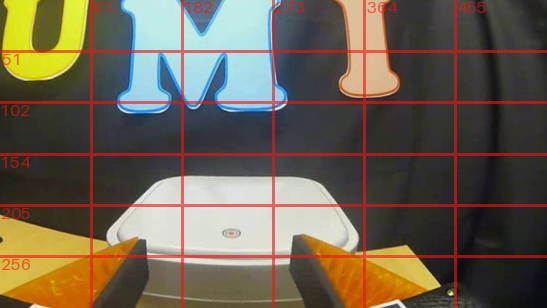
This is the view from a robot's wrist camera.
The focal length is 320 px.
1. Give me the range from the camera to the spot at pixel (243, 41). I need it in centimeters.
~55.7 cm
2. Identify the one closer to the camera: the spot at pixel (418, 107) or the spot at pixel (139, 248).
the spot at pixel (139, 248)
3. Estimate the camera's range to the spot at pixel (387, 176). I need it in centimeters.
~67.8 cm
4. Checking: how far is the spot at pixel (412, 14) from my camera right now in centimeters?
~60.9 cm
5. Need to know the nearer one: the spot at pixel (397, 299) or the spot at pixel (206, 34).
the spot at pixel (397, 299)
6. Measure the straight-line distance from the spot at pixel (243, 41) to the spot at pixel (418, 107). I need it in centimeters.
~43.3 cm
